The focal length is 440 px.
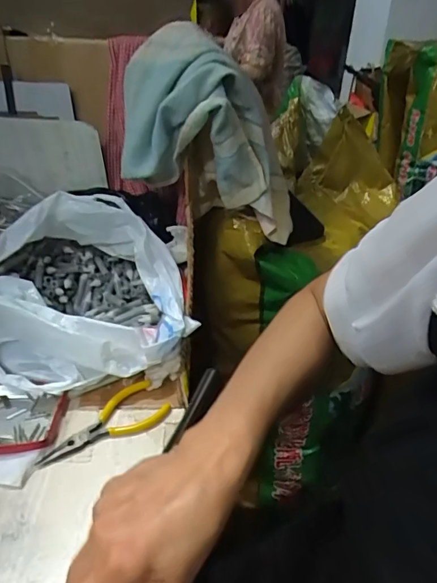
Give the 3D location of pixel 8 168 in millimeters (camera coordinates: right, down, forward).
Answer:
(-278, -163, 586)

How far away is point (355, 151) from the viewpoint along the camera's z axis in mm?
686

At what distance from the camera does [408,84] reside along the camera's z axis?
1.551 m

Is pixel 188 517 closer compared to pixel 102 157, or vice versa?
pixel 188 517

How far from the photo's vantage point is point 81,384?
0.450m

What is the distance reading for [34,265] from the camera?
58.3 cm

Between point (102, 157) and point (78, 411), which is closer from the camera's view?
point (78, 411)

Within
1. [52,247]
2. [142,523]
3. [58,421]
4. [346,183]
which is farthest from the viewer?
[346,183]

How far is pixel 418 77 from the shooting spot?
1443 millimetres

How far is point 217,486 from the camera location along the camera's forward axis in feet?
0.848

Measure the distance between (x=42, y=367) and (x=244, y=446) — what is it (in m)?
0.267

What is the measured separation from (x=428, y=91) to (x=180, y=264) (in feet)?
4.129

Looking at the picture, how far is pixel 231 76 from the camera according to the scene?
1.409 feet

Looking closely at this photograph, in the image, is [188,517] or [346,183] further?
[346,183]

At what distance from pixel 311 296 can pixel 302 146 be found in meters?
0.502

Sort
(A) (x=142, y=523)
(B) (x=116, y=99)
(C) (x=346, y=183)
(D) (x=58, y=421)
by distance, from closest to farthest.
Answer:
(A) (x=142, y=523) < (D) (x=58, y=421) < (B) (x=116, y=99) < (C) (x=346, y=183)

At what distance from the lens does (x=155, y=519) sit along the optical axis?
24.4 cm

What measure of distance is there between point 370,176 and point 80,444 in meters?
0.564

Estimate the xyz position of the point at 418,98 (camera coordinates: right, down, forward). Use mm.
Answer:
(656, -634, 1457)

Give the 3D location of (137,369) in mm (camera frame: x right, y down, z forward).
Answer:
(-83, 79, 452)

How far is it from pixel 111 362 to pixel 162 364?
0.055 m

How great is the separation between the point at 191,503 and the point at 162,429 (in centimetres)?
18.6

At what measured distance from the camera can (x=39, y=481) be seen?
386 mm
